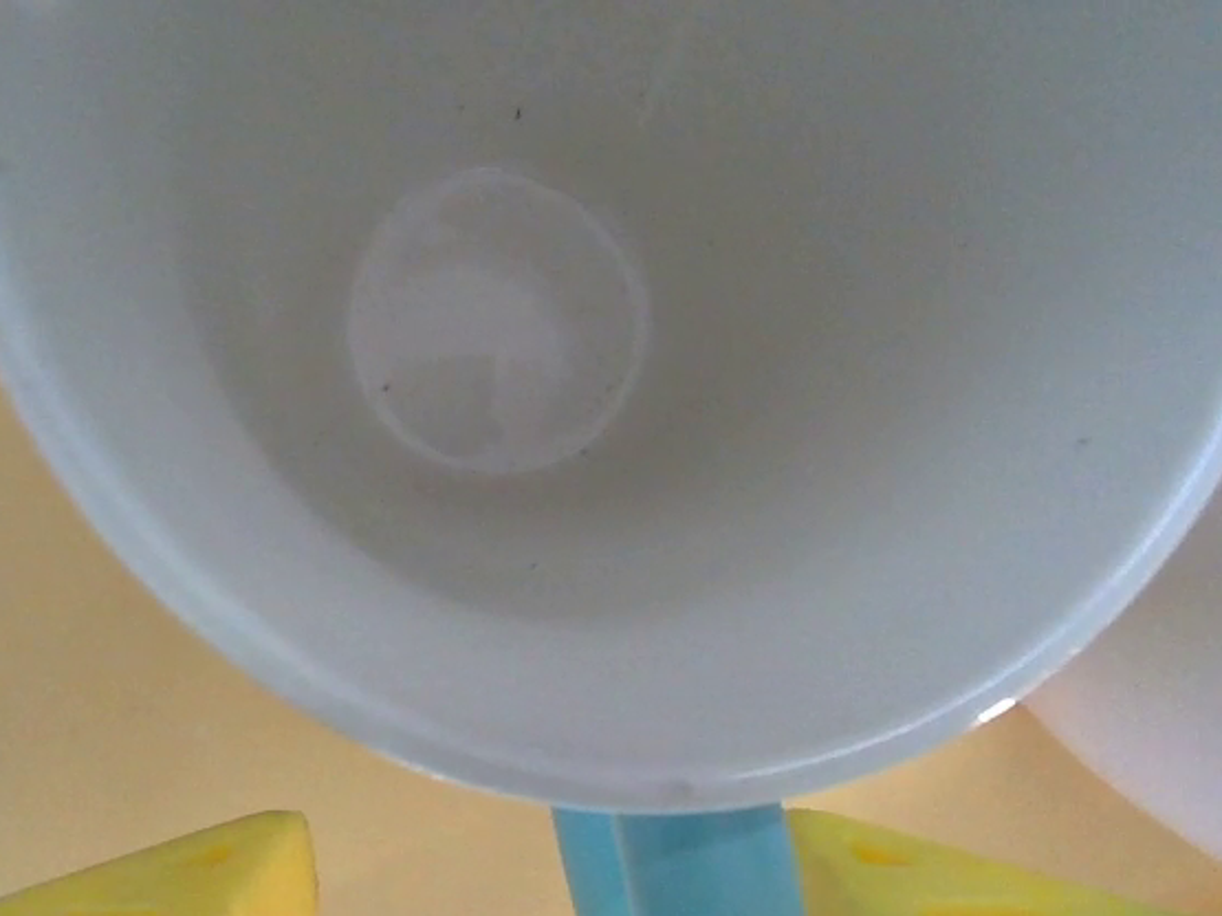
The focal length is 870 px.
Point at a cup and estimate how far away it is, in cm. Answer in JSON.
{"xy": [648, 406], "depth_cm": 13.3}
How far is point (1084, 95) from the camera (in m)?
0.068
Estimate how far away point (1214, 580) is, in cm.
17.3
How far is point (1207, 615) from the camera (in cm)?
17.3
